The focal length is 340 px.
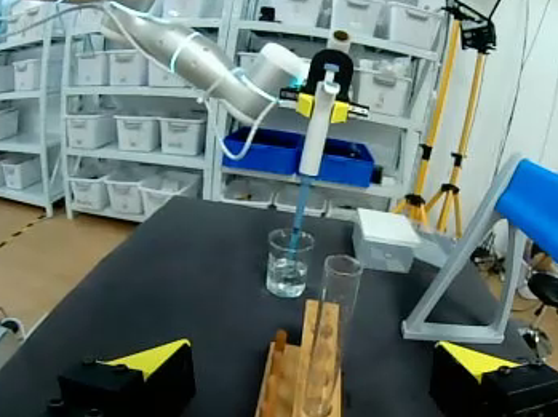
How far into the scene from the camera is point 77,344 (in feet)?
1.076

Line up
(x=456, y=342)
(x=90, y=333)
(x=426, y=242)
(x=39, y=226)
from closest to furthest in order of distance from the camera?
1. (x=90, y=333)
2. (x=456, y=342)
3. (x=426, y=242)
4. (x=39, y=226)

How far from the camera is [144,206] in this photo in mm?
2065

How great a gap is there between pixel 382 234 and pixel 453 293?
0.547 ft

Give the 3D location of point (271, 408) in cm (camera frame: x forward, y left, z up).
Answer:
(24.3, 1.0, -16.3)

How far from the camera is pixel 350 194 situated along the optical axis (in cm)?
229.5

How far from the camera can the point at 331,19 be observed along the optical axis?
163.9 cm

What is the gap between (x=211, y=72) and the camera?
0.655 m

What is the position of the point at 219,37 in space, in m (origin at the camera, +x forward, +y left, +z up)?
(1.694, 0.347, 0.951)

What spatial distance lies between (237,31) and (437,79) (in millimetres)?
1112

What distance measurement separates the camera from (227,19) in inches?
65.21

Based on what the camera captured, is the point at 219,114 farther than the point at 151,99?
No

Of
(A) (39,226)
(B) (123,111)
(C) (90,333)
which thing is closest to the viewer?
(C) (90,333)

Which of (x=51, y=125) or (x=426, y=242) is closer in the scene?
(x=426, y=242)

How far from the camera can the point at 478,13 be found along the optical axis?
1.330 m

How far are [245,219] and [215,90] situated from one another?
283 mm

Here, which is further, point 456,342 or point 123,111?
point 123,111

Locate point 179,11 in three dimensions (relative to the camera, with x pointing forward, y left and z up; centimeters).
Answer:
(172.8, 62.3, 118.3)

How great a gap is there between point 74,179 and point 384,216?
2164 mm

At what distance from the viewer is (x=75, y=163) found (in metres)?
2.241

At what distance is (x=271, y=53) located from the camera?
0.620 m

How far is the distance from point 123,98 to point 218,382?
256.2 centimetres

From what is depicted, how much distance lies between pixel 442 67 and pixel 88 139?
7.235 ft
